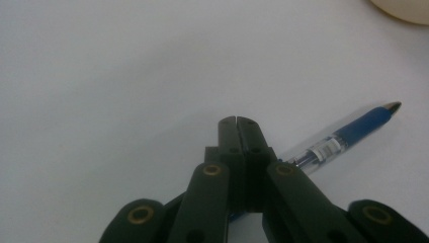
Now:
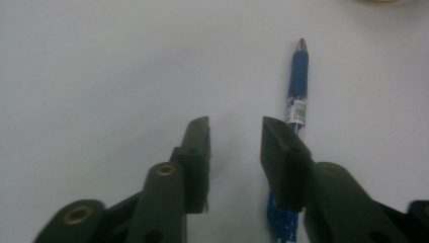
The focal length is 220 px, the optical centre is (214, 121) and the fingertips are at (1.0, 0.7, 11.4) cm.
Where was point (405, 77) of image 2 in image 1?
out of view
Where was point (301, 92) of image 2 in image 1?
[346, 137]
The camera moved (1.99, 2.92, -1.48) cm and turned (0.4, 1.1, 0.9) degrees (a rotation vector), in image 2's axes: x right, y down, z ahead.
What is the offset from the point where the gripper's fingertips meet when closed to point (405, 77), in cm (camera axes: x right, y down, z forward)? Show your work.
Same point in image 1: out of view, so can't triangulate
Estimated depth ~ 16.6 cm
Right of the camera = (x - centre x) * depth / focal length = (405 - 214) * 16.6 / 220 = 14.4 cm
Down from the camera = (y - centre y) * depth / focal length = (77 - 121) * 16.6 / 220 = -3.3 cm
From the fingertips = (right, down, depth) - fingertips = (14.4, -3.3, 16.6) - (1.0, 0.7, 11.4) = (13.4, -4.0, 5.2) cm
Would closing now pinch that exact spot? no
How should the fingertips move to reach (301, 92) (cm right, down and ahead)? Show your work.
Same point in image 1: (346, 137)
Lens distortion: small
With the camera's turn undone = (346, 137) rotated by (-0.4, -1.1, -0.9) degrees = (341, 136)
Disparity in y = 136 - 92 = 44 px
Pixels from centre = 136 - 121 = 15 px
Depth = (focal length * move down - pixels from centre * move ahead) / disparity = (220 * 2.92 - 15 * (-1.48)) / 44 = (642.4 - (-22.2)) / 44 = 664.6 / 44 = 15.1 cm
Right of the camera = (x - centre x) * depth / focal length = (301 - 214) * 15.1 / 220 = 6.0 cm
Down from the camera = (y - centre y) * depth / focal length = (92 - 121) * 15.1 / 220 = -2.0 cm
From the fingertips = (right, down, depth) - fingertips = (6.0, -2.0, 15.1) - (1.0, 0.7, 11.4) = (5.0, -2.7, 3.7) cm
Would closing now pinch that exact spot? no
